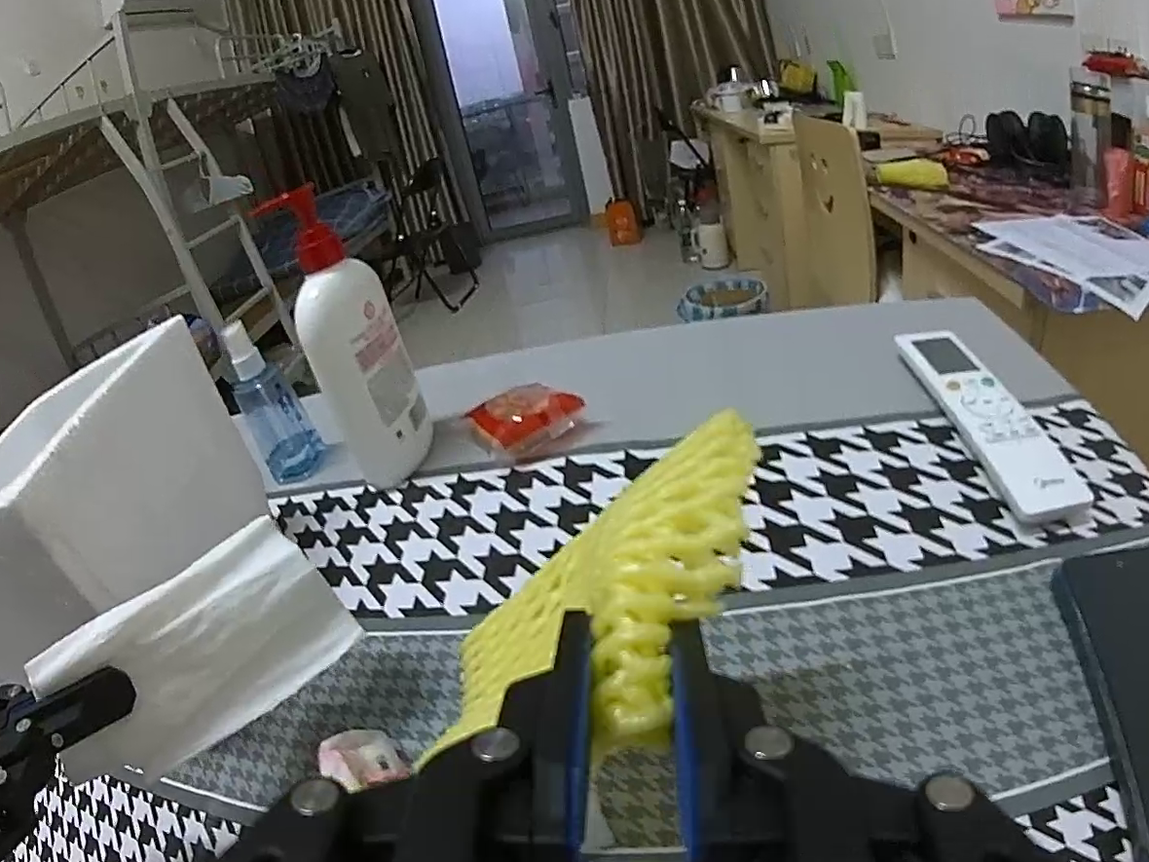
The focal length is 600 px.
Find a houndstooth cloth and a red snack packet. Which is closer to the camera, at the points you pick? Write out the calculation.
Houndstooth cloth: at (872, 476), depth ≈ 30.3 cm
Red snack packet: at (525, 418), depth ≈ 35.9 cm
Depths: 30.3 < 35.9
Answer: houndstooth cloth
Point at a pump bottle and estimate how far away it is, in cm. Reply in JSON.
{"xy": [360, 369], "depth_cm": 32.6}
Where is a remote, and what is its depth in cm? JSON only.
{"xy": [993, 421], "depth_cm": 28.8}
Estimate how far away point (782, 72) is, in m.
2.315
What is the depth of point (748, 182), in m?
2.234
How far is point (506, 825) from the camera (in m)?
0.065
